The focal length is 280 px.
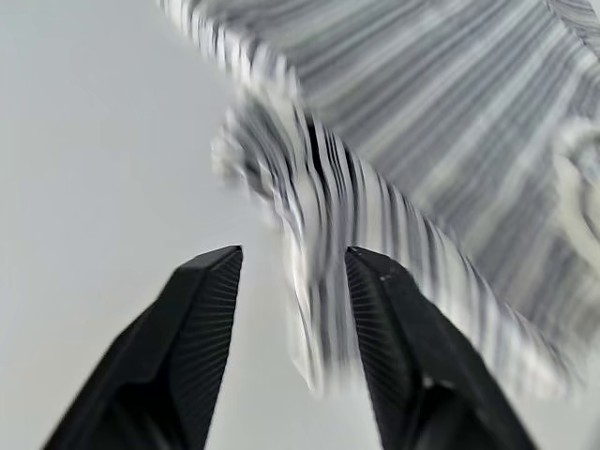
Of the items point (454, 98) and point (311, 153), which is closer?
point (311, 153)

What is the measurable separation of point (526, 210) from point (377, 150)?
117mm

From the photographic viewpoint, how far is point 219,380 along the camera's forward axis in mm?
73

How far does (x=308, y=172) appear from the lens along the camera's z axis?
143mm

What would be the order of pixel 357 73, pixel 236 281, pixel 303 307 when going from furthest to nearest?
pixel 357 73
pixel 303 307
pixel 236 281

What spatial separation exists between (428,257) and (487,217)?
0.070 m

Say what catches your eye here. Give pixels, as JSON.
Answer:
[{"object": "sleeve", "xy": [301, 187]}]

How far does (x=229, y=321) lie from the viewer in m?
0.083

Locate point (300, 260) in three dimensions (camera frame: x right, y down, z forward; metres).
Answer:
(-0.001, 0.009, 0.131)

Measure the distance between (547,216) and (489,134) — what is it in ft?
0.233

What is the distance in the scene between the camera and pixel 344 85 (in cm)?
17.5

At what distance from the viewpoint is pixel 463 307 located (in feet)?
0.484

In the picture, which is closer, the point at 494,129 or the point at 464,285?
the point at 464,285

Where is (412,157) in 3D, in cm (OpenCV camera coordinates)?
(6.9, -5.3, 17.9)

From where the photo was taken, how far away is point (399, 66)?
195 millimetres

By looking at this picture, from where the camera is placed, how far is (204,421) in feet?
0.212

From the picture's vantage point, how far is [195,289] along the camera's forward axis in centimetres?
6.7

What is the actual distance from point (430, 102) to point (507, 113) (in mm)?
72
